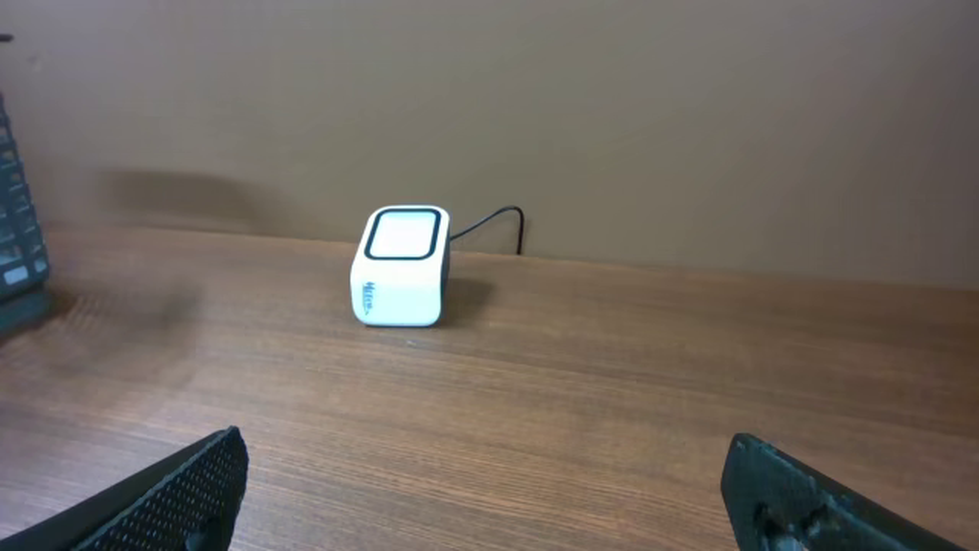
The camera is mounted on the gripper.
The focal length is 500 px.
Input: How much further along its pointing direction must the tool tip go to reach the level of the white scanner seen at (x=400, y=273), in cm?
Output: ~36.2 cm
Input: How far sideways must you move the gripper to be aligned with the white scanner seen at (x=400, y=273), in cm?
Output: 8.4 cm to the left
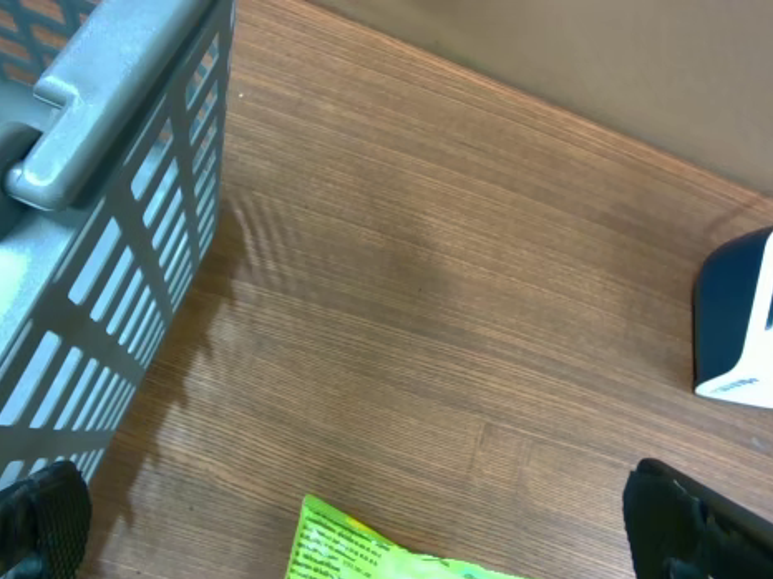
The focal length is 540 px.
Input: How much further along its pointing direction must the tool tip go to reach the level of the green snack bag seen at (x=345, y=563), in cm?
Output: ~14.0 cm
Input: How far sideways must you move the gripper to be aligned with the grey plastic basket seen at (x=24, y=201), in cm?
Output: 7.5 cm to the left
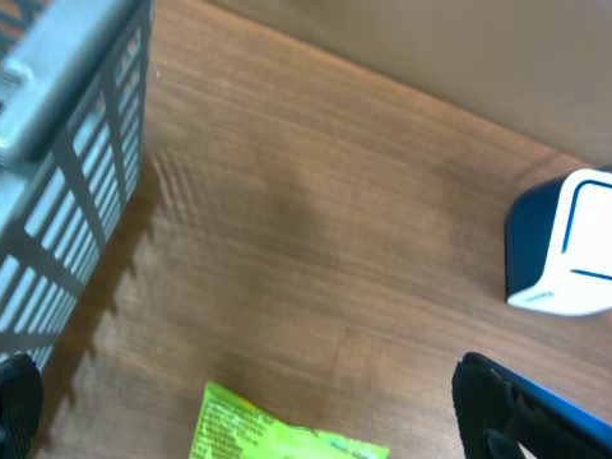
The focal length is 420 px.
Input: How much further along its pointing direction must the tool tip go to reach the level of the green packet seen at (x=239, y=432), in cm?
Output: ~14.1 cm
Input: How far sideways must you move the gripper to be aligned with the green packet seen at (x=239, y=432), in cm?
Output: 0.7 cm to the left
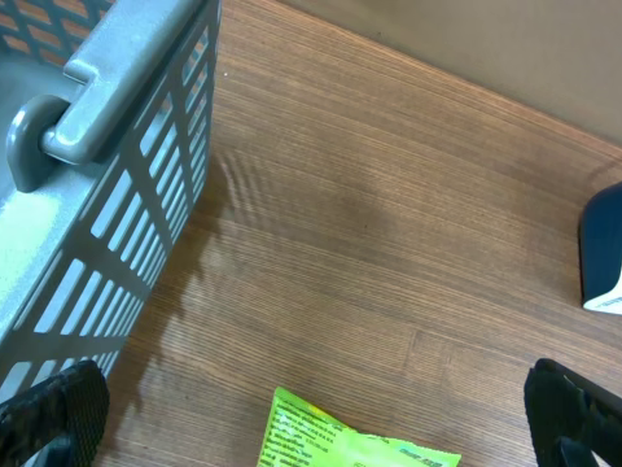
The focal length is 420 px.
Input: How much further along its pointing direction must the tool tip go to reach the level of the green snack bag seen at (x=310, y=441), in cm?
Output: ~13.9 cm
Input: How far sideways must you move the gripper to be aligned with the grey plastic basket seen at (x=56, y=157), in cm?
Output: 7.5 cm to the left
